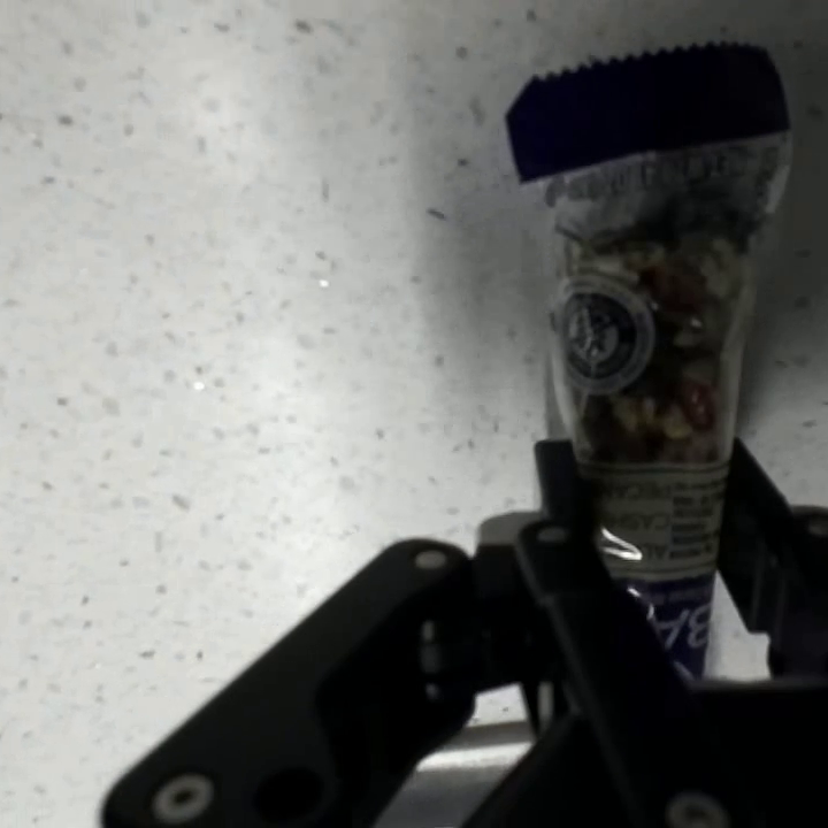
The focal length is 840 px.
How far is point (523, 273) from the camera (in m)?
0.168
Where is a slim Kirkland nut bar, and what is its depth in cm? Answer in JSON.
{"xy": [651, 147], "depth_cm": 12.6}
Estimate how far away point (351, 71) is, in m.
0.151
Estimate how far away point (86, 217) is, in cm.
16.0
